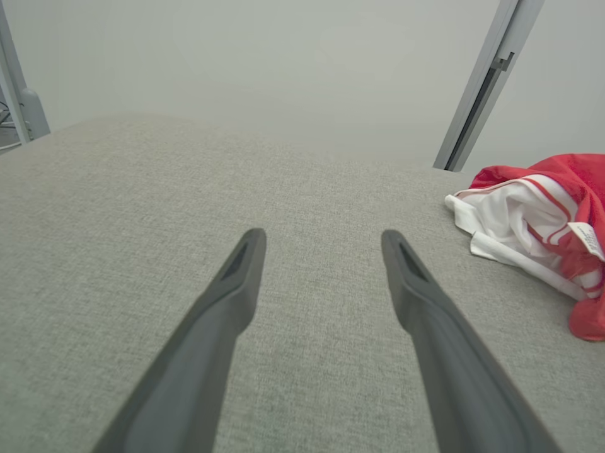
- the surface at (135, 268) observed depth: 21 centimetres.
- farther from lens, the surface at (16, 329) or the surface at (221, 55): The surface at (221, 55).
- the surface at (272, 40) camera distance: 60 centimetres.
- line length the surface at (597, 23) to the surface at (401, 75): 36 centimetres.
